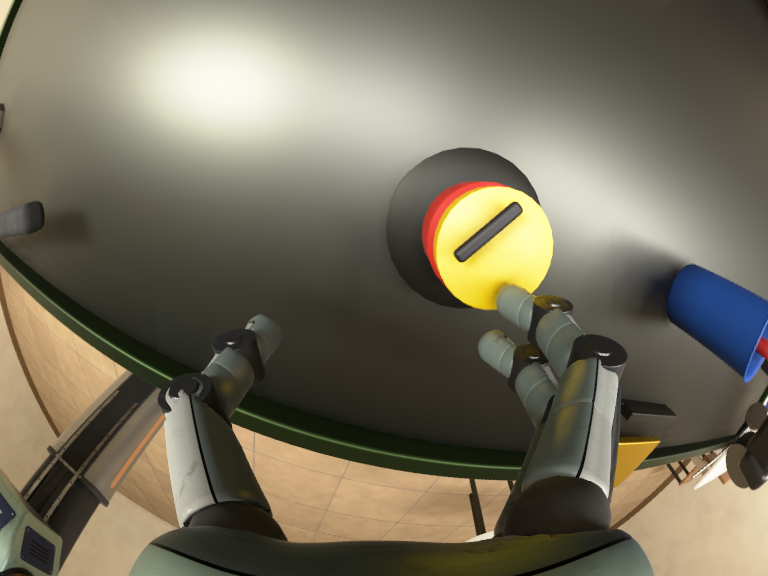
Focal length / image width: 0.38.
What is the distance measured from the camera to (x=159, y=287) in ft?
0.735

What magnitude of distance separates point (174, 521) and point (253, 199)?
5292 mm

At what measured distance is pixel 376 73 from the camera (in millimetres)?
163

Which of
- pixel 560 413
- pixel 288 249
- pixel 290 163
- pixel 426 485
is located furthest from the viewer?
pixel 426 485

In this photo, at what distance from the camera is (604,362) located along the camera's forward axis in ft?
0.192

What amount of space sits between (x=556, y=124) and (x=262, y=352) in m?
0.241

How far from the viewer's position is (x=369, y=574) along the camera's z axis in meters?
0.021

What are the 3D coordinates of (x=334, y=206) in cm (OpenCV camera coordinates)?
(-3.5, -5.7, 19.8)

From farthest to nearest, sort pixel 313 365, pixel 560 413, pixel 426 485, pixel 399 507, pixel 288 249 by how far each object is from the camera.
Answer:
pixel 399 507
pixel 426 485
pixel 313 365
pixel 288 249
pixel 560 413

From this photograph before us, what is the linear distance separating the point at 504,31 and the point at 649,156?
17.0 centimetres

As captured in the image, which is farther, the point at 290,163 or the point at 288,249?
the point at 288,249

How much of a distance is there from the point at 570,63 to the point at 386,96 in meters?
0.155

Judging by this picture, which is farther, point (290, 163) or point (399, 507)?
point (399, 507)

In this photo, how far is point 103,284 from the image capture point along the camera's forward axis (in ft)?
0.740

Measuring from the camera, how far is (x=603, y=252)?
0.202m

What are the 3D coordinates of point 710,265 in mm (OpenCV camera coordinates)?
(411, -28, 197)

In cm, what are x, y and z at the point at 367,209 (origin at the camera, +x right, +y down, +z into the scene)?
(-1.2, -5.5, 19.8)

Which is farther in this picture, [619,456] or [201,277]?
[619,456]

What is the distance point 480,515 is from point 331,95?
1915 mm

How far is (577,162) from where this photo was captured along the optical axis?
0.178 m

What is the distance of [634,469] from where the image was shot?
267mm

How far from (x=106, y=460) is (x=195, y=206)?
727 millimetres

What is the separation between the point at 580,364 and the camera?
6.1cm
